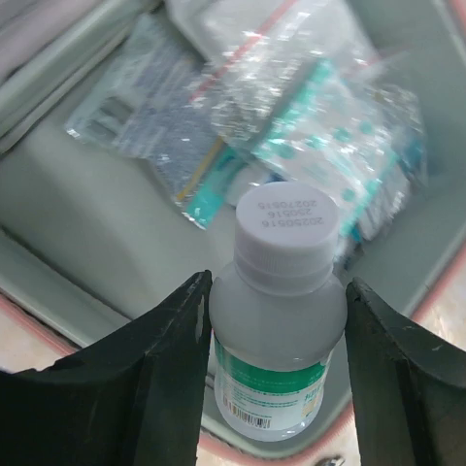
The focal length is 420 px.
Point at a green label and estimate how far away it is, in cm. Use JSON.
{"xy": [265, 381], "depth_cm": 12.6}
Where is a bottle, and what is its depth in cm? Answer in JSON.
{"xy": [277, 293], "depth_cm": 11.6}
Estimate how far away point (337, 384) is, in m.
0.242
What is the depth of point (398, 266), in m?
0.275
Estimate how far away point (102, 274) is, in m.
0.231
